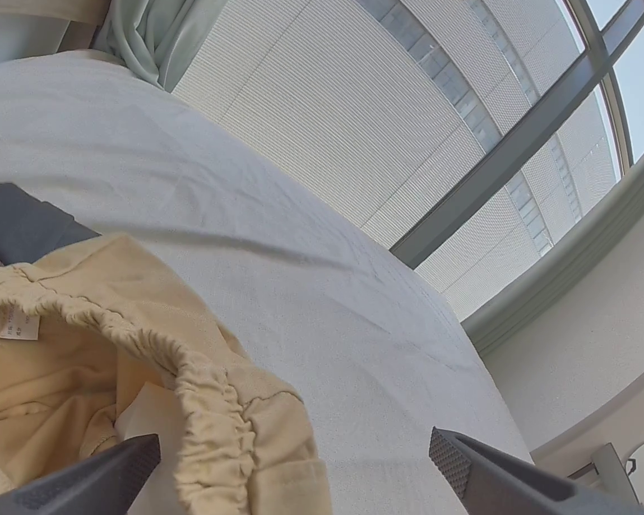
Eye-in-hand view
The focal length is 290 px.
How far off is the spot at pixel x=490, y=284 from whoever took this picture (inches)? 68.5 inches
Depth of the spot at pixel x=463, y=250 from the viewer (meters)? 1.546 meters
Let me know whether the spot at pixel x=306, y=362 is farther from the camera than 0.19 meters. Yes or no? Yes
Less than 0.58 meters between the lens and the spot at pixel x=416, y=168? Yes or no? No
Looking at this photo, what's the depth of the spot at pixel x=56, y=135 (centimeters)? 29.6 centimeters
